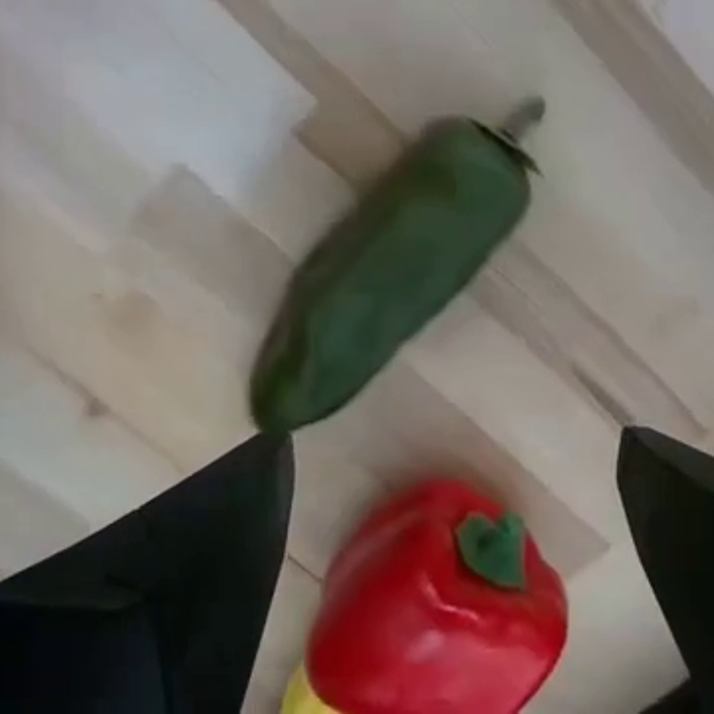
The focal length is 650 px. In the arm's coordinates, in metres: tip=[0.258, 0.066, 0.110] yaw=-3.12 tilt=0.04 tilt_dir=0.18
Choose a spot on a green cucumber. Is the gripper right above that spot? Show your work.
Green cucumber: pixel (385, 266)
Where the gripper would land: (461, 306)
Error right in the picture ≈ -0.023 m
Error up in the picture ≈ 0.011 m
Picture right, in the arm's axes = (cos(yaw), sin(yaw)) = (cos(-3.12), sin(-3.12)) = (-1.000, -0.022)
Picture up, in the arm's axes = (-sin(yaw), cos(yaw)) = (0.022, -1.000)
Move = error right × picture right + error up × picture up = -0.023 × (-1.000, -0.022) + 0.011 × (0.022, -1.000) = (0.023, -0.010) m
Goal = tip + move = (0.258, 0.066) + (0.023, -0.010) = (0.281, 0.056) m
Length of the move = √(0.023² + (-0.010)²) = 0.025 m
Lined up (within 0.02 m)? 0.025 ≥ 0.02, so no
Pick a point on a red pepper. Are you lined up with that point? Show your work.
Red pepper: pixel (435, 607)
Where the gripper would land: (461, 306)
Error right in the picture ≈ -0.007 m
Error up in the picture ≈ -0.081 m
Picture right, in the arm's axes = (cos(yaw), sin(yaw)) = (cos(-3.12), sin(-3.12)) = (-1.000, -0.022)
Picture up, in the arm's axes = (-sin(yaw), cos(yaw)) = (0.022, -1.000)
Move = error right × picture right + error up × picture up = -0.007 × (-1.000, -0.022) + (-0.081) × (0.022, -1.000) = (0.005, 0.081) m
Goal = tip + move = (0.258, 0.066) + (0.005, 0.081) = (0.263, 0.147) m
Length of the move = √(0.005² + 0.081²) = 0.081 m
Lined up (within 0.02 m)? 0.081 ≥ 0.02, so no
